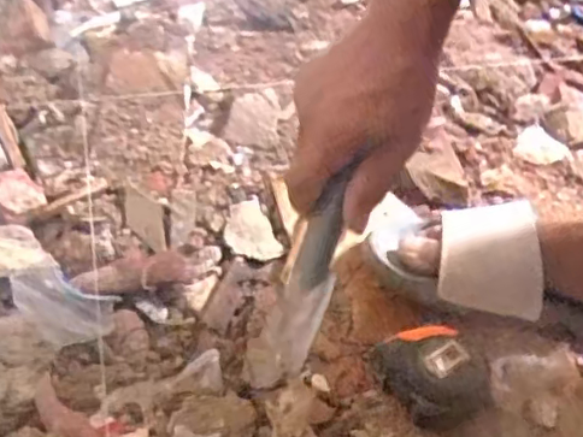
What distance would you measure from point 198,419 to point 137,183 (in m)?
0.270

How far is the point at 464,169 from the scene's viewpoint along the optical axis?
2.328ft

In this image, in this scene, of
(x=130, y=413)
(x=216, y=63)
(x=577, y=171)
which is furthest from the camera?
(x=216, y=63)

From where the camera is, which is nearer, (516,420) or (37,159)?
(516,420)

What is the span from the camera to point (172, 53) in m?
0.824

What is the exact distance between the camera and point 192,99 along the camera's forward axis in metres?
0.756

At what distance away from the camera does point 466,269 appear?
1.763 ft

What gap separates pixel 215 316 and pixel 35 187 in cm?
23.9

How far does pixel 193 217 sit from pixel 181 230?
0.016 meters

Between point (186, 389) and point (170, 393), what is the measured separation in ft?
0.039

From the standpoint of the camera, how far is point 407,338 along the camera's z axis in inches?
19.74

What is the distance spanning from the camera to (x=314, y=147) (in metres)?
0.389

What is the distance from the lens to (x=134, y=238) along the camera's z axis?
61.3cm

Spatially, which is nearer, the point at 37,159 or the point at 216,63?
the point at 37,159

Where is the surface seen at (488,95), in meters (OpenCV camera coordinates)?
(0.237, -0.148, 0.846)

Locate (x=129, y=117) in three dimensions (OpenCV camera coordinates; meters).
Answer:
(-0.173, -0.108, 0.724)

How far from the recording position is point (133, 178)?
0.656m

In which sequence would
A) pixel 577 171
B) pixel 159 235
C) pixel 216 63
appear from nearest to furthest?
pixel 159 235 < pixel 577 171 < pixel 216 63

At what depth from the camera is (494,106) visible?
0.837m

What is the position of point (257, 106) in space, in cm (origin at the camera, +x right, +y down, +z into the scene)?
(-3.8, -12.1, 74.4)

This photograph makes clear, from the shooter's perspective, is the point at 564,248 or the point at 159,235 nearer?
the point at 564,248

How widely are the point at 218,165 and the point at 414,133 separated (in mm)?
297

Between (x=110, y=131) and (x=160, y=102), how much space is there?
6.6 centimetres
